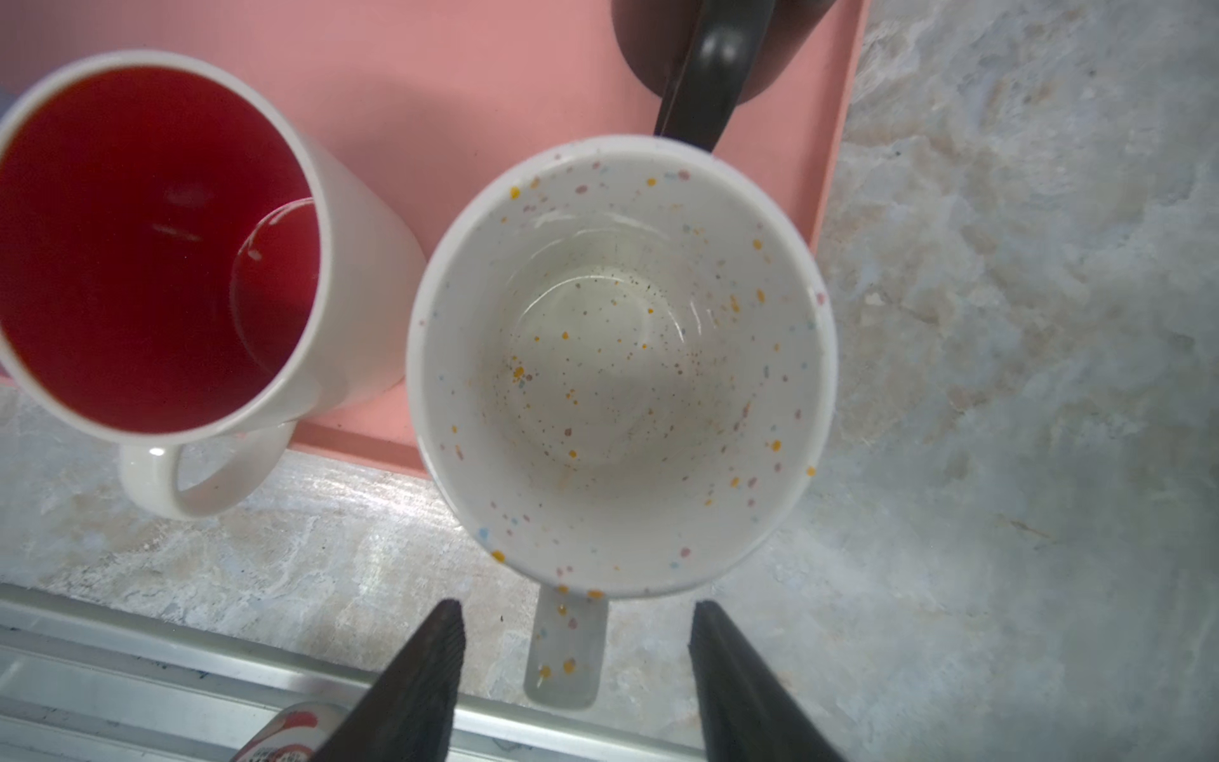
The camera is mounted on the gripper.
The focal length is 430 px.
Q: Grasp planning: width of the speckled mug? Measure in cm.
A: 8.9 cm
